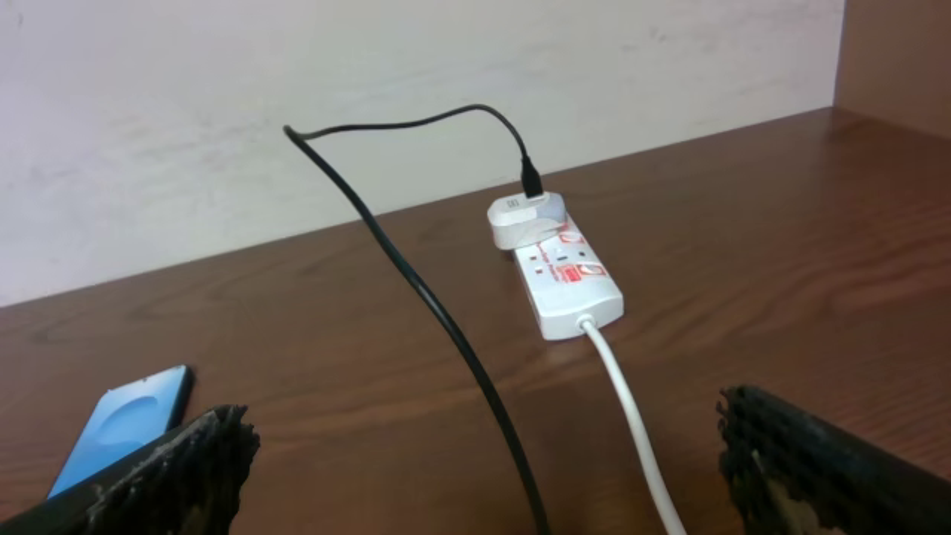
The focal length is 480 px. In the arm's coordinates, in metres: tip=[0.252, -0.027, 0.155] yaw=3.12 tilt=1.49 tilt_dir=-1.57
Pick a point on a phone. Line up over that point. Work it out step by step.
Phone: pixel (140, 409)
Spot straight below the gripper: below the picture
Gap right in the picture ≈ -0.294 m
Gap up in the picture ≈ 0.201 m
Picture right, in the arm's axes = (cos(yaw), sin(yaw)) = (cos(3.12), sin(3.12)) = (-1.000, 0.022)
Picture up, in the arm's axes = (-sin(yaw), cos(yaw)) = (-0.022, -1.000)
Move = gap right × picture right + gap up × picture up = -0.294 × (-1.000, 0.022) + 0.201 × (-0.022, -1.000) = (0.290, -0.207) m
Target = tip + move = (0.252, -0.027) + (0.290, -0.207) = (0.542, -0.234) m
Length of the move = √(0.290² + (-0.207)²) = 0.356 m
Lined up already (within 0.02 m)? 0.356 ≥ 0.02, so no
